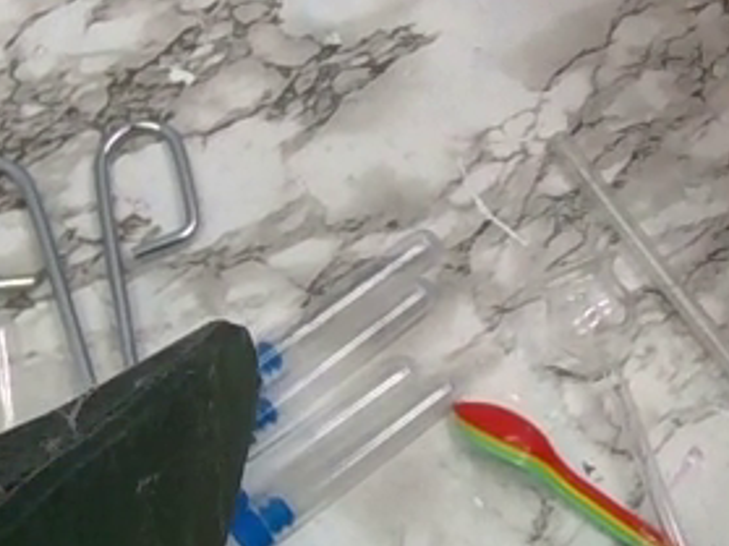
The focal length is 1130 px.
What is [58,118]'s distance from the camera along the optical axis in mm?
403

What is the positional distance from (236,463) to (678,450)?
27.2cm

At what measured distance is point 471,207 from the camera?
0.41m

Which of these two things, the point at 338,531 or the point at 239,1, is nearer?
the point at 338,531

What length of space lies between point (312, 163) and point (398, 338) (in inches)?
2.73

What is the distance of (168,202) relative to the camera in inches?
15.64

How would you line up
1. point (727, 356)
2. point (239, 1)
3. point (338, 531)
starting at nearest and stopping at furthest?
point (338, 531), point (727, 356), point (239, 1)

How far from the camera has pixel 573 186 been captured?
41.3 cm

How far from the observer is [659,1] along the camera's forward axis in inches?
17.42

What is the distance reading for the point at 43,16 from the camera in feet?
1.36

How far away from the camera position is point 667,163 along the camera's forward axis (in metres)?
0.42

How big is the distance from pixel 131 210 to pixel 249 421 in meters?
0.25

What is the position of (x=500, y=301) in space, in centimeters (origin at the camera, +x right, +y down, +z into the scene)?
(4.8, 1.0, 39.6)

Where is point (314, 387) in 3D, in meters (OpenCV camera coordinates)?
(-0.014, 0.037, 0.377)

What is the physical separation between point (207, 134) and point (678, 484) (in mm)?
202

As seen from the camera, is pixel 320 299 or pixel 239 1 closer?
pixel 320 299

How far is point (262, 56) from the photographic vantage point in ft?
1.37

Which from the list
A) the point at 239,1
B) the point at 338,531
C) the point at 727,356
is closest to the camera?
the point at 338,531

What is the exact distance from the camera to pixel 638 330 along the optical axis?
1.302 ft

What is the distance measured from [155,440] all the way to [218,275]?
27.3 centimetres

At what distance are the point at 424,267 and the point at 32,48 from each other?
0.15 m

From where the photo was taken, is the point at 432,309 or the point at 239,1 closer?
the point at 432,309

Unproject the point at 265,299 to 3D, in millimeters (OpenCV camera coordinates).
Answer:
(-31, 8, 389)
